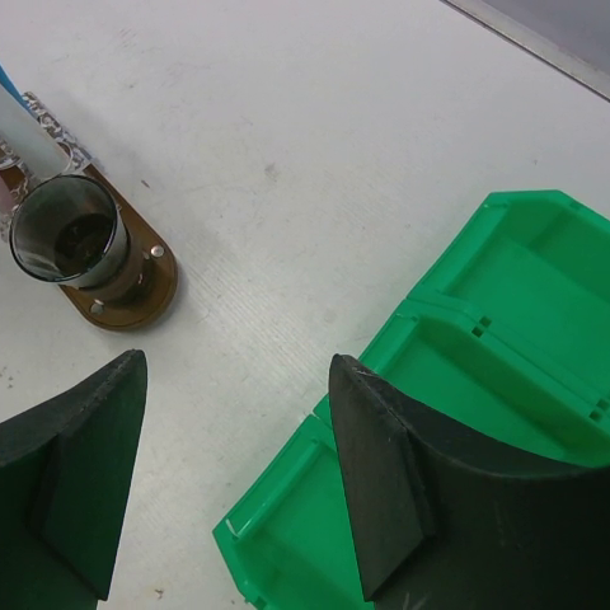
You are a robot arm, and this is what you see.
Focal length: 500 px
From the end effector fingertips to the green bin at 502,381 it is 29.9 cm.
